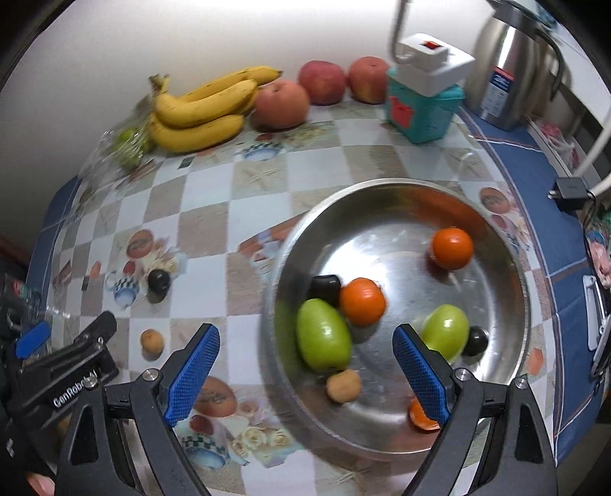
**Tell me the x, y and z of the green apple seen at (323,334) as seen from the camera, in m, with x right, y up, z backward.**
[0.013, -0.050, -0.154]

